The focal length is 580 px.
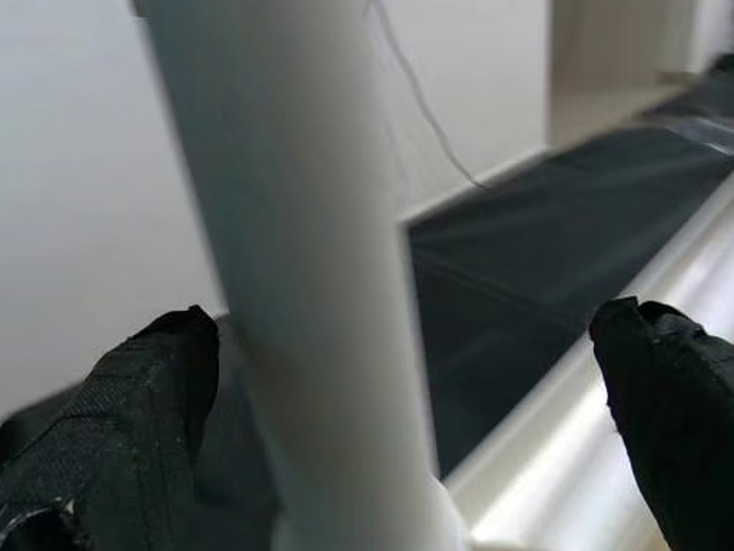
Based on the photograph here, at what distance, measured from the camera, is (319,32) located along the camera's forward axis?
78 millimetres

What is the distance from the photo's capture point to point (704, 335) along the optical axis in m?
0.086

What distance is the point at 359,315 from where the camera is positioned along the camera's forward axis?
9.5cm

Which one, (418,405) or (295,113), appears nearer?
(295,113)

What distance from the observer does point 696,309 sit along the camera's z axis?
0.304 meters

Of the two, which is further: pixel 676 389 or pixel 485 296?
pixel 485 296

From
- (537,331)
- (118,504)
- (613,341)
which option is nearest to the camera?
(118,504)

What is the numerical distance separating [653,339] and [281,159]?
61mm

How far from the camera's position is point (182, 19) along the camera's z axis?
7.5 cm

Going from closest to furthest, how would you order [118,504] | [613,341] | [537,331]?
[118,504] < [613,341] < [537,331]

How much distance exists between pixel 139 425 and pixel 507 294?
358 mm

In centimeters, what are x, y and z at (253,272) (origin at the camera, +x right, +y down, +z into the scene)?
(-1.8, -0.1, 9.2)

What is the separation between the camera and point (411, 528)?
0.115 meters

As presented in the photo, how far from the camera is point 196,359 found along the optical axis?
0.086m

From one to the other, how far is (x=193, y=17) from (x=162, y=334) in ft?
0.149

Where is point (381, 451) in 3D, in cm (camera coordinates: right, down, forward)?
(0.2, 3.2, 10.5)

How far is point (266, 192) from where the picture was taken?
0.277 feet

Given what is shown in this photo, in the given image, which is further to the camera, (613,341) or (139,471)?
(613,341)

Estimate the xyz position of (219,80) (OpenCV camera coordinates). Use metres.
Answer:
(-0.020, -0.027, 0.078)

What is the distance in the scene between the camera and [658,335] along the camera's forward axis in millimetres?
86

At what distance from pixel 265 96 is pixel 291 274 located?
27mm
